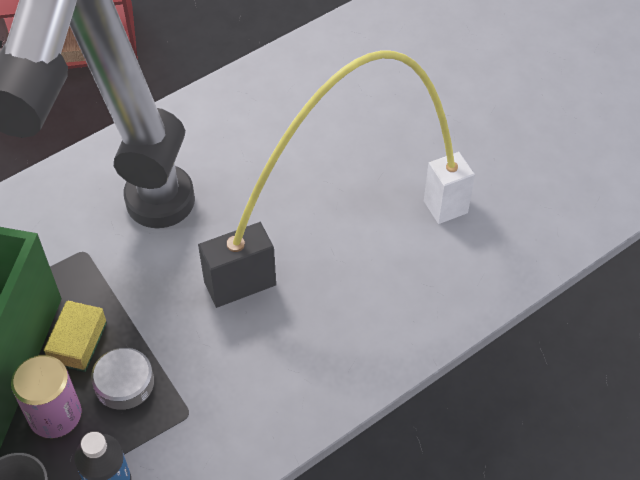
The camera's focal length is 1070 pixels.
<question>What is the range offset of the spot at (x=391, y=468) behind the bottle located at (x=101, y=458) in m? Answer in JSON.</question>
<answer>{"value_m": 0.89}</answer>
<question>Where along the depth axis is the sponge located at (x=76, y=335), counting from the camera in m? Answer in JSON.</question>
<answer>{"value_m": 1.53}</answer>
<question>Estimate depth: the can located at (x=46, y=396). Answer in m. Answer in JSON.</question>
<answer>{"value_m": 1.40}</answer>
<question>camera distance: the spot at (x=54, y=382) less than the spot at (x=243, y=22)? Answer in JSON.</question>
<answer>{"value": true}</answer>
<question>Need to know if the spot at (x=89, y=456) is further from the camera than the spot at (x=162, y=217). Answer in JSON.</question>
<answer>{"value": false}</answer>
